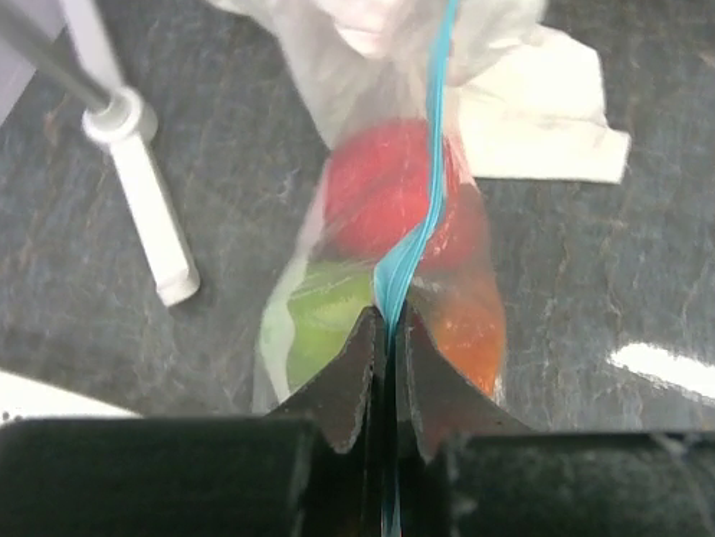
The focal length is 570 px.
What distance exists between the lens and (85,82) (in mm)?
459

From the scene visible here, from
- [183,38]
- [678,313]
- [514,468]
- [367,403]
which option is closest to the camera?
[514,468]

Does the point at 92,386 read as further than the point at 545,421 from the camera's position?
Yes

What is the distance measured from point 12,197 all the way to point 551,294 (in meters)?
0.485

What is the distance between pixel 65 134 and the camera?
54.3 centimetres

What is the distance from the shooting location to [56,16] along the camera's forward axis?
1.912 feet

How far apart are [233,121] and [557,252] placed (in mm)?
303

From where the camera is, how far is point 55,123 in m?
0.548

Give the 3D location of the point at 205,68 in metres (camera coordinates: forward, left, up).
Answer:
(0.531, 0.142, 0.187)

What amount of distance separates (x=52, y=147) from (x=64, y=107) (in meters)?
0.042

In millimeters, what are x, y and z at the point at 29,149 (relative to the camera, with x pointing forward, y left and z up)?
(547, 308, 113)

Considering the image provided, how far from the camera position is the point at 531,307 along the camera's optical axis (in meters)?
0.417

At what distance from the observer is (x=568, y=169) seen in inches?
16.87

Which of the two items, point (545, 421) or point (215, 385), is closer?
point (545, 421)

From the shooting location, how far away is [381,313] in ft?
0.450

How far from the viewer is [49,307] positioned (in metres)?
0.499

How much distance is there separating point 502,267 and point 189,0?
1.321 feet
